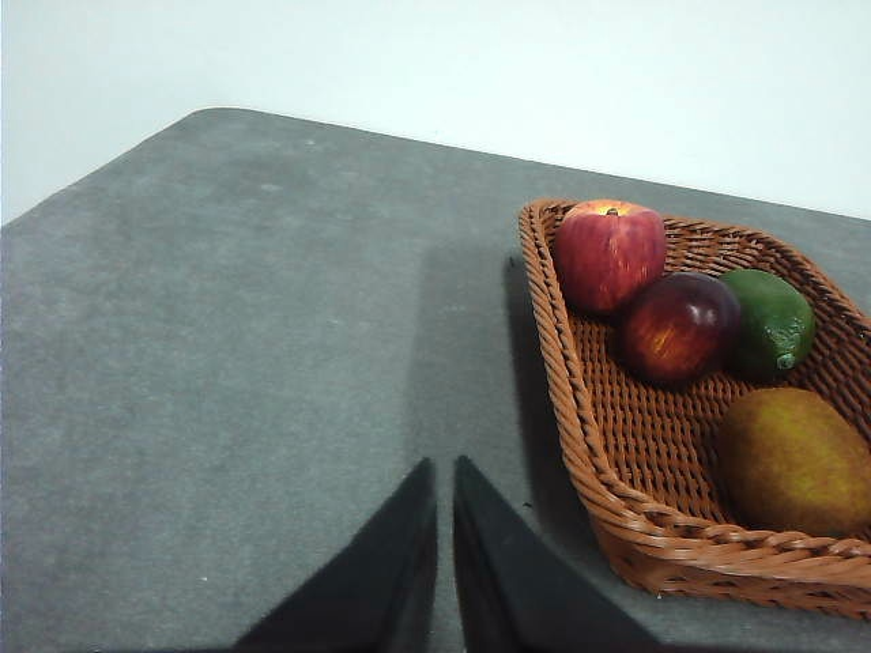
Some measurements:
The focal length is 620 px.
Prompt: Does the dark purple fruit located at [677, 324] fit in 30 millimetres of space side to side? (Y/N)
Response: N.

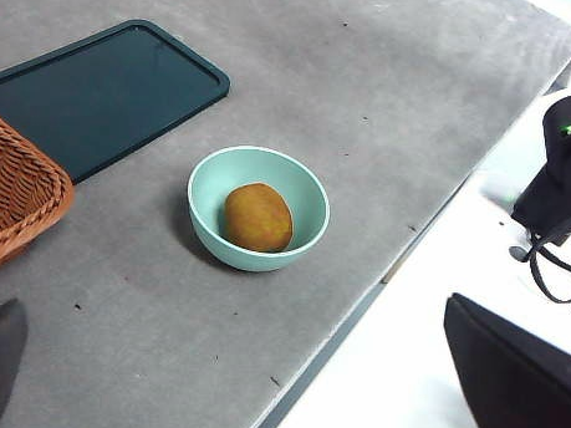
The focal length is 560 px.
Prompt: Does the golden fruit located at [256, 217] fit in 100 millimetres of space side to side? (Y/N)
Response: Y.

